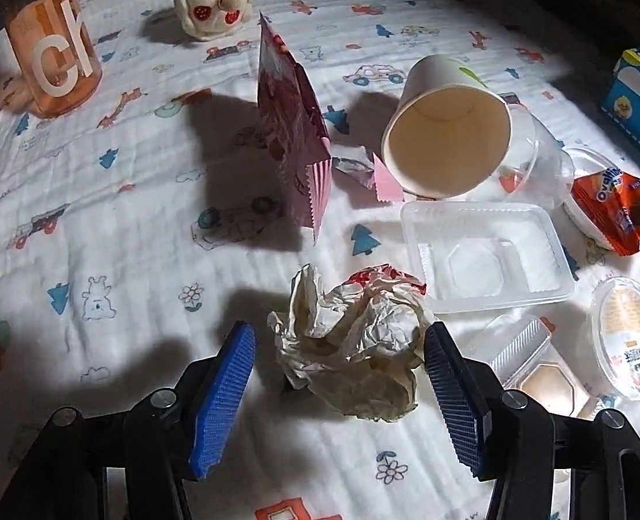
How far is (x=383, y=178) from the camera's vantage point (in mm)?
191

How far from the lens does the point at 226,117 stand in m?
0.234

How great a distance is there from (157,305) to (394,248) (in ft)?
0.415

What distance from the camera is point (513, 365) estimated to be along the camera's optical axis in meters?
0.149

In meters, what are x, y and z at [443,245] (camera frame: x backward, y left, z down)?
(-0.188, -0.068, -0.007)

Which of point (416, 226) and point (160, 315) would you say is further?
point (416, 226)

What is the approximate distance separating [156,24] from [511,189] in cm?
41.1

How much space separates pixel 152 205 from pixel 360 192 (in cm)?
12.5

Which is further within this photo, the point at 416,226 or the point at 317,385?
the point at 416,226

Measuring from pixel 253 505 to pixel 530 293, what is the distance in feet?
0.571

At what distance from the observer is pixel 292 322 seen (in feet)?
0.421

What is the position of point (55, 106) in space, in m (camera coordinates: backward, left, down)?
(-0.232, 0.241, -0.131)

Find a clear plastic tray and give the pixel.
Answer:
(485,258)

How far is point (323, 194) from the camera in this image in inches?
5.69

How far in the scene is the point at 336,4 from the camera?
1.129ft

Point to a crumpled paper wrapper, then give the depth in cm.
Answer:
(354, 348), 11.5 cm

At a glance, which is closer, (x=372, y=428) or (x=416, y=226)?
(x=372, y=428)

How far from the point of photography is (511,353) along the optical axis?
0.504 ft

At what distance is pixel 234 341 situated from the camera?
4.27 inches
